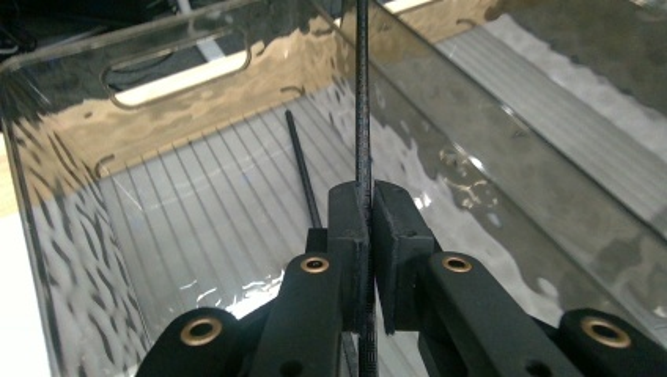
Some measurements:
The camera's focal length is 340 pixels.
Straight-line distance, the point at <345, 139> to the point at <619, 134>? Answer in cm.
20.3 cm.

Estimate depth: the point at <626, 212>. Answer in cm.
12.6 cm.

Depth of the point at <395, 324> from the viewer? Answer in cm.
7.9 cm.

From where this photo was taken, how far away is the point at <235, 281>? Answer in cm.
18.1 cm.

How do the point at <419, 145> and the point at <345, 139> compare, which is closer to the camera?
The point at <419, 145>.

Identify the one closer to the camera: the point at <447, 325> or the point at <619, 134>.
The point at <447, 325>.

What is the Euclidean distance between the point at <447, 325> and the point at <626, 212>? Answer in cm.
11.1 cm.

